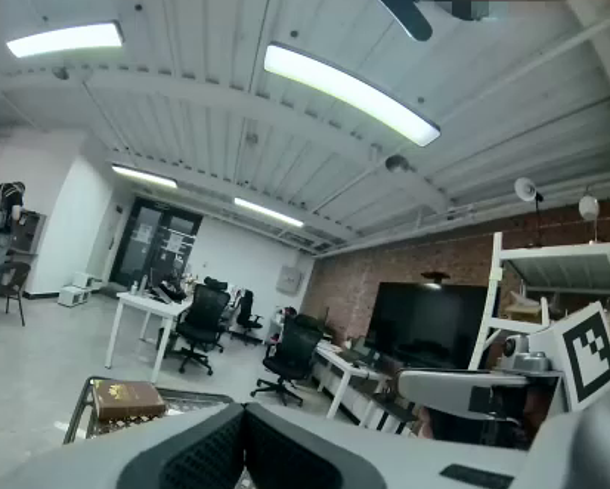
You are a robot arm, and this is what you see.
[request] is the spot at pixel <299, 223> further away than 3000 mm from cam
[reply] yes
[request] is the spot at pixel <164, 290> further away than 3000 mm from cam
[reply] no
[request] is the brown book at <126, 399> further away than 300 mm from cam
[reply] yes
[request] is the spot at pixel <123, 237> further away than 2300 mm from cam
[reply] yes
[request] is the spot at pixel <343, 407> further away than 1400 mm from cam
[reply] yes
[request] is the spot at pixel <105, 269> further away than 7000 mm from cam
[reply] no
